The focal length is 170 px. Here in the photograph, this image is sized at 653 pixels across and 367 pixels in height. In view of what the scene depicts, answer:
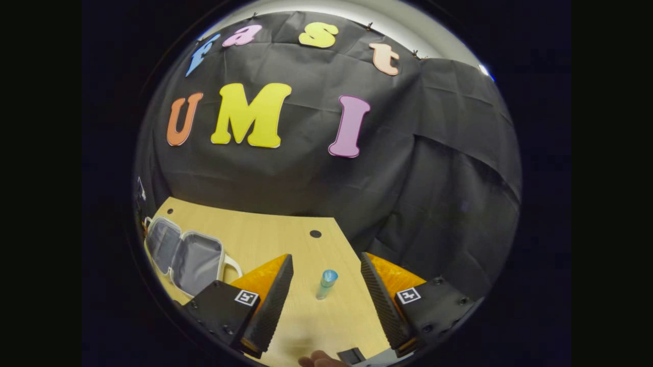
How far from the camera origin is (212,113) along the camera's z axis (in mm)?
517

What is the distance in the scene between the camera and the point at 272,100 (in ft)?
1.831

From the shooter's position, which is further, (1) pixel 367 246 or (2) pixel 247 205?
(1) pixel 367 246

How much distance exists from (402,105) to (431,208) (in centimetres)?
64.9

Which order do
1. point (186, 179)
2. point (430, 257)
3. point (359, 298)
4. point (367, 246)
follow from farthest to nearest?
point (367, 246) > point (430, 257) > point (186, 179) > point (359, 298)

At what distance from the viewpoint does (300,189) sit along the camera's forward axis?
772mm

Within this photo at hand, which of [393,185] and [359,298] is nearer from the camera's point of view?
[359,298]

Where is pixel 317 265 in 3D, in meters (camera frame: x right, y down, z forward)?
(-0.021, 0.267, 0.552)

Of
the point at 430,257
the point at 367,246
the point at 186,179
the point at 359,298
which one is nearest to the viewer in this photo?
the point at 359,298

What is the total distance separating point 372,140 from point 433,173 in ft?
1.241

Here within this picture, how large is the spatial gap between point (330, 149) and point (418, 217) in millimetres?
625

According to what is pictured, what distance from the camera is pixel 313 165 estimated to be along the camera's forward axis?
28.59 inches

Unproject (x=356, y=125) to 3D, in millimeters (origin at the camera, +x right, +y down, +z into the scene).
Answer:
(149, -374, 671)

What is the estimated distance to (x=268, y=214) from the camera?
30.87 inches

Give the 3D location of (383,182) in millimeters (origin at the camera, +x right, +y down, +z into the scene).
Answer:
(323, -101, 854)

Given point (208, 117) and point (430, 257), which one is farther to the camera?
point (430, 257)

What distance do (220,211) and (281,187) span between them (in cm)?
33.2

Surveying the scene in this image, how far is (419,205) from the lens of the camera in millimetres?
814

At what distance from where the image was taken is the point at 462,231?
23.45 inches

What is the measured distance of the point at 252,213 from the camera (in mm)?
760

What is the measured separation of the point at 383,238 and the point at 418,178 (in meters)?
0.479

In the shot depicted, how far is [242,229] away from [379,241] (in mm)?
835

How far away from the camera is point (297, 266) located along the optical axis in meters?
0.527
